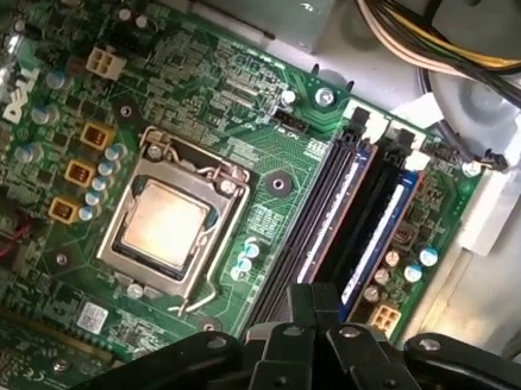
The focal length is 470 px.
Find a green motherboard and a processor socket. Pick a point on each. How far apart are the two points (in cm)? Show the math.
Green motherboard: at (119, 113), depth ≈ 20.9 cm
Processor socket: at (182, 202), depth ≈ 20.7 cm
Gap in the image plane ≈ 4.9 cm
Depth gap = 20.9 - 20.7 = 0.2 cm
Straight-line distance = sqrt(gap in the image plane^2 + depth gap^2) = sqrt(4.9^2 + 0.2^2) = 4.9 cm
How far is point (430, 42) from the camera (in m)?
0.20
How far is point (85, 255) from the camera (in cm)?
21.6
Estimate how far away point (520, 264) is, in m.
0.23
